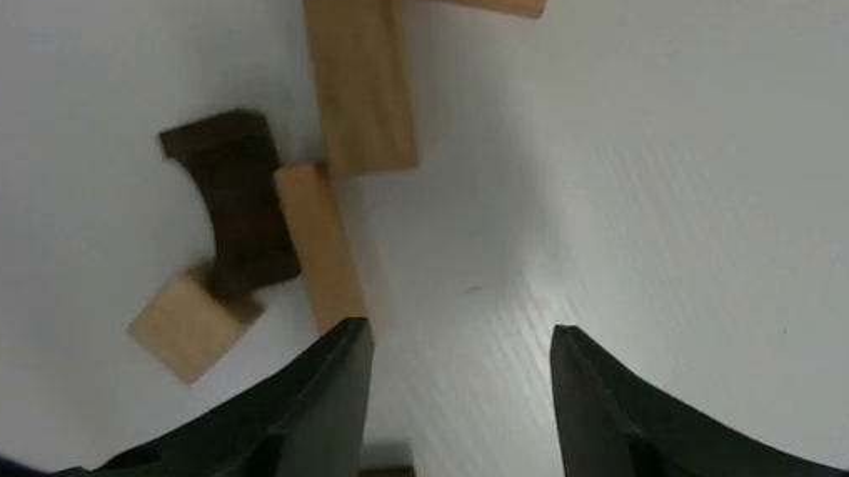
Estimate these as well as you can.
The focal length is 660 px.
Question: Relative to my fingertips, how far to the side is the dark arched block @ column 234, row 194 in inches? Just the number. Use signs: + is right.
Answer: -3.0

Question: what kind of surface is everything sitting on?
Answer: it's a plain, pale whitish-grey surface with a bit of shine.

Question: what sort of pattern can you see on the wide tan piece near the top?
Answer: a faint wood grain

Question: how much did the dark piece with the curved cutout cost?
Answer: can't tell from the photo

